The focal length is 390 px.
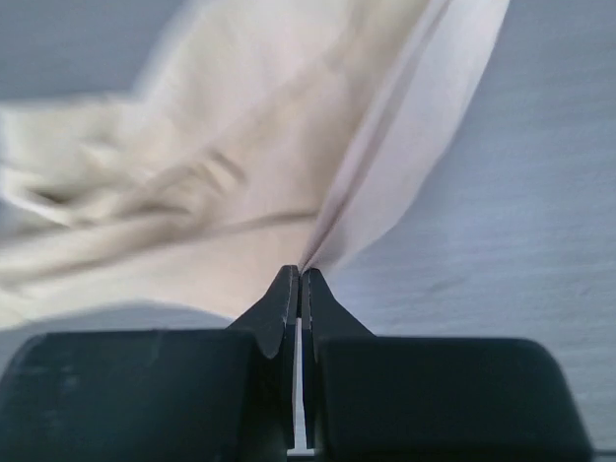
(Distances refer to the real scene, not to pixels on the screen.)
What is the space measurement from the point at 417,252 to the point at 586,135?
0.147 m

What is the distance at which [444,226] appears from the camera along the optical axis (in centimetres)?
30.1

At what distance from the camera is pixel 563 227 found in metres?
0.289

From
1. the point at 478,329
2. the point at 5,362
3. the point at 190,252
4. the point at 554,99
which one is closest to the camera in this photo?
the point at 554,99

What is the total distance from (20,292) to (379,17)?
0.390m

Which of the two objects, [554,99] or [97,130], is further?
[97,130]

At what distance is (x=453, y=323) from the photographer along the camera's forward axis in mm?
312

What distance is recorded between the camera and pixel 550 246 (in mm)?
292

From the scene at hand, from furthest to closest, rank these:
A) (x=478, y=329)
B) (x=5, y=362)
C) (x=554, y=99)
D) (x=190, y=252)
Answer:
(x=5, y=362) → (x=190, y=252) → (x=478, y=329) → (x=554, y=99)

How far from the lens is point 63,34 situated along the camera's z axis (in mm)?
324

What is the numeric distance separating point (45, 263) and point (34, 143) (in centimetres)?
10.8

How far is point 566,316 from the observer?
29.8cm

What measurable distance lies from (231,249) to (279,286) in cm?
21.8

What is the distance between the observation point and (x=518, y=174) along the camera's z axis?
28.8 cm

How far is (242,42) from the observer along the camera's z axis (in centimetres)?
30.3

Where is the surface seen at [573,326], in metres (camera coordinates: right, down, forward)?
(0.207, 0.075, 0.298)

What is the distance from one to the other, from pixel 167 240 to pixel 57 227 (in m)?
0.107

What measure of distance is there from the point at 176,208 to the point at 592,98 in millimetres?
330

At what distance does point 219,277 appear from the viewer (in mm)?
335

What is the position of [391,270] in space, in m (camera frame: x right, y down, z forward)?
(0.068, 0.032, 0.313)

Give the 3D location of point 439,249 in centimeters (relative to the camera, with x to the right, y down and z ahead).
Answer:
(10.4, 1.5, 30.5)

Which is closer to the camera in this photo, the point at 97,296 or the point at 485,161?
the point at 485,161

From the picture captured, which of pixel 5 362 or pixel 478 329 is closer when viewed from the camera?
pixel 478 329
